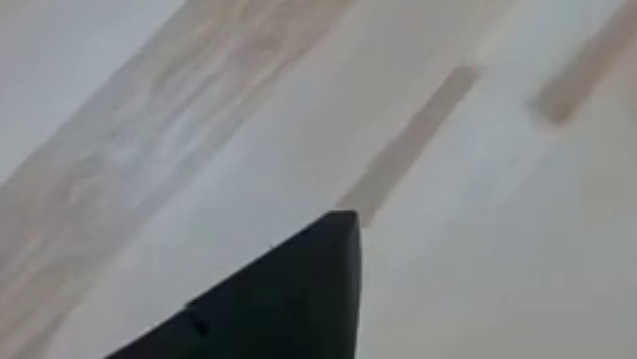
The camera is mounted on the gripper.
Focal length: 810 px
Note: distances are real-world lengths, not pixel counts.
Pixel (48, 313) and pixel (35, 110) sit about 6.8 cm from each other.
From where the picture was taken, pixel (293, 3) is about 29.4 cm away.
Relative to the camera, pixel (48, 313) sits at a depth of 27.9 cm.
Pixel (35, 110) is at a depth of 28.9 cm.
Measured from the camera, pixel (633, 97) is 28.6 cm away.
